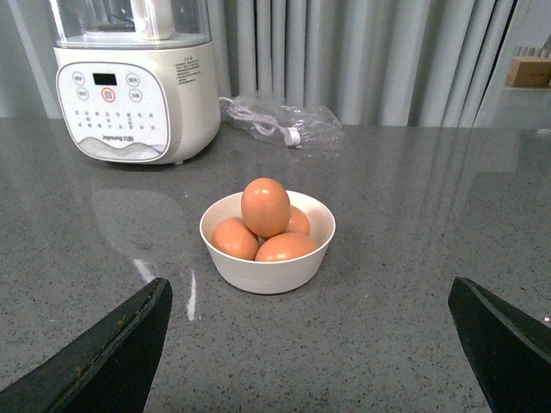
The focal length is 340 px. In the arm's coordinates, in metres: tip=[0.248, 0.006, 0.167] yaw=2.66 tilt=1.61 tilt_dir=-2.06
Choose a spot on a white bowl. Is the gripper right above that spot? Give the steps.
White bowl: pixel (268, 266)
Where the gripper would land: below the image
Offset right in the image ≈ -0.015 m
Offset up in the image ≈ 0.131 m
Image right, in the arm's axes = (cos(yaw), sin(yaw)) = (cos(2.66), sin(2.66)) = (-0.886, 0.463)
Image up, in the arm's axes = (-sin(yaw), cos(yaw)) = (-0.463, -0.886)
Move = offset right · image right + offset up · image up = -0.015 · (-0.886, 0.463) + 0.131 · (-0.463, -0.886) = (-0.047, -0.123) m
Goal = tip + move = (0.248, 0.006) + (-0.047, -0.123) = (0.201, -0.117) m
Distance to move = √((-0.047)² + (-0.123)²) = 0.132 m
Lined up (within 0.02 m)? 0.132 ≥ 0.02, so no
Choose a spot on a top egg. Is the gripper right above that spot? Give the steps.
Top egg: pixel (266, 206)
Where the gripper would land: below the image
Offset right in the image ≈ -0.017 m
Offset up in the image ≈ 0.168 m
Image right, in the arm's axes = (cos(yaw), sin(yaw)) = (cos(2.66), sin(2.66)) = (-0.886, 0.463)
Image up, in the arm's axes = (-sin(yaw), cos(yaw)) = (-0.463, -0.886)
Move = offset right · image right + offset up · image up = -0.017 · (-0.886, 0.463) + 0.168 · (-0.463, -0.886) = (-0.063, -0.157) m
Goal = tip + move = (0.248, 0.006) + (-0.063, -0.157) = (0.185, -0.151) m
Distance to move = √((-0.063)² + (-0.157)²) = 0.169 m
Lined up (within 0.02 m)? 0.169 ≥ 0.02, so no
